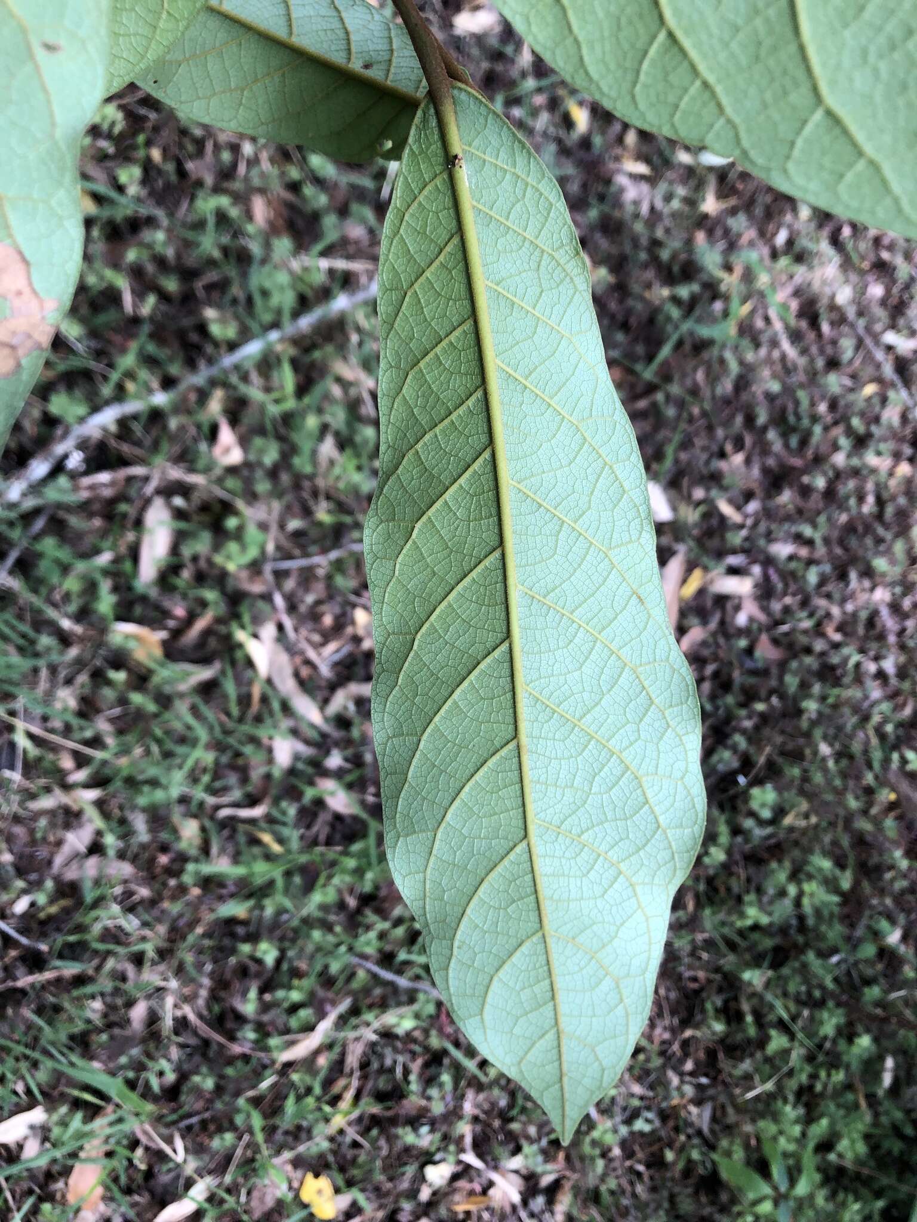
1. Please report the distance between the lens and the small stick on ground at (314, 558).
78.8cm
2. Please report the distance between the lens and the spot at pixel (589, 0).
27.6cm
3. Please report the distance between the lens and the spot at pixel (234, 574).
77.0cm
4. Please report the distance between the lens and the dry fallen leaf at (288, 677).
77.9cm
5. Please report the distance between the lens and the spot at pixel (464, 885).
37.2cm
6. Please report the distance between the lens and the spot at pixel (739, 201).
91.1cm
